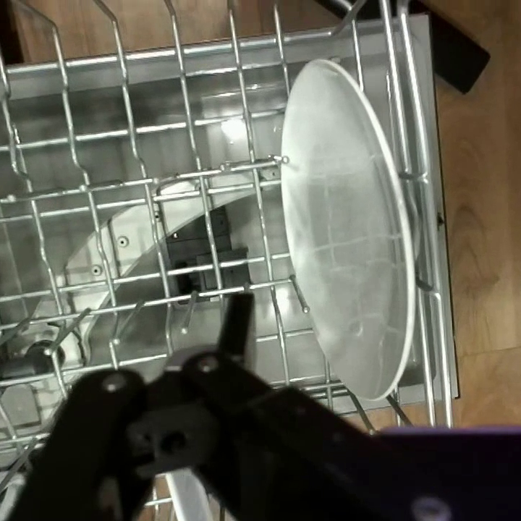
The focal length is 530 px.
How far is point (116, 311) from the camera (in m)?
0.41
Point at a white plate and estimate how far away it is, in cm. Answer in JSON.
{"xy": [349, 232], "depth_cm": 32.7}
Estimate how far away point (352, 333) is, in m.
0.34
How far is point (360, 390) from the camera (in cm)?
31.8
